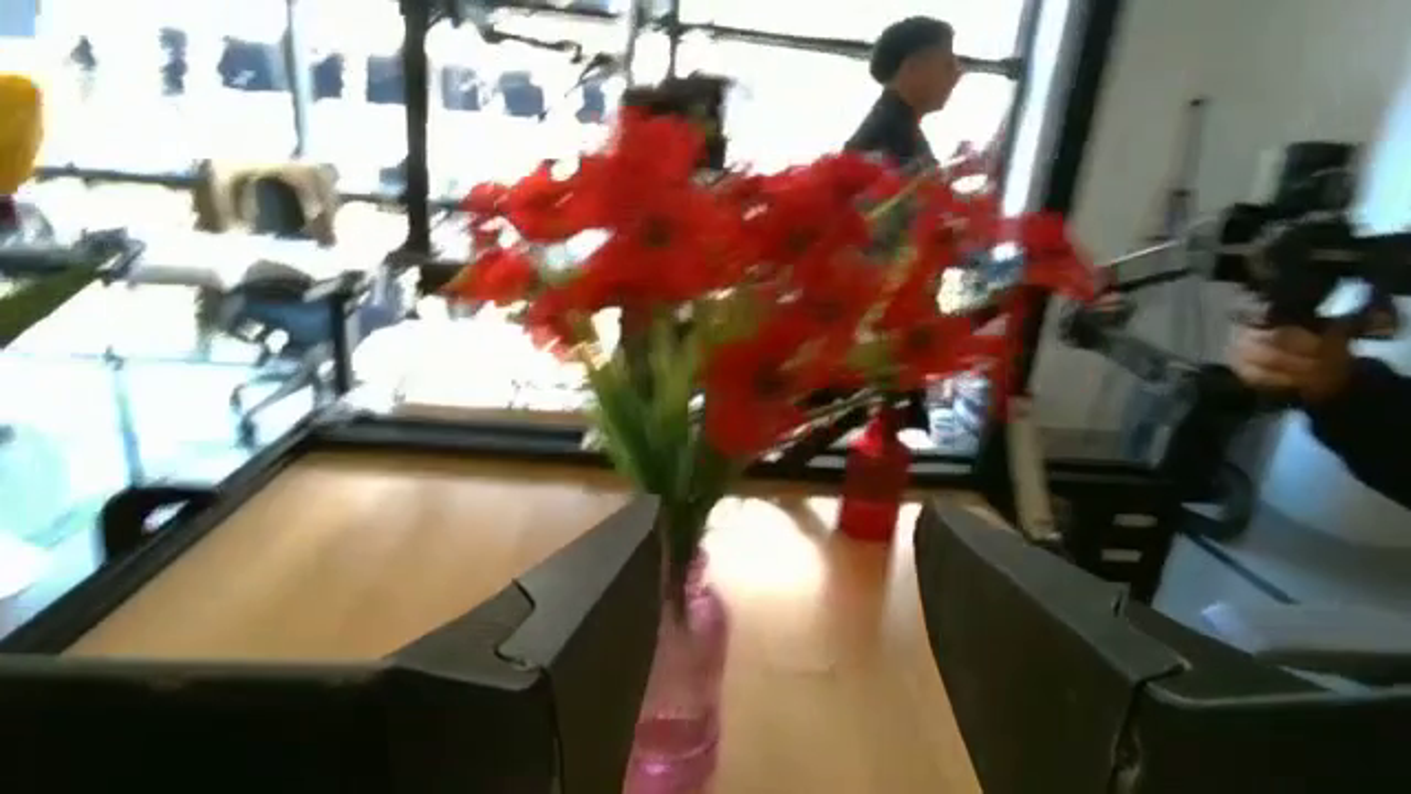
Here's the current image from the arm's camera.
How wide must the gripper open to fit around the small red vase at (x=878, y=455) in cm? About 5.5cm
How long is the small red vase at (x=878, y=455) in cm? About 12.6cm
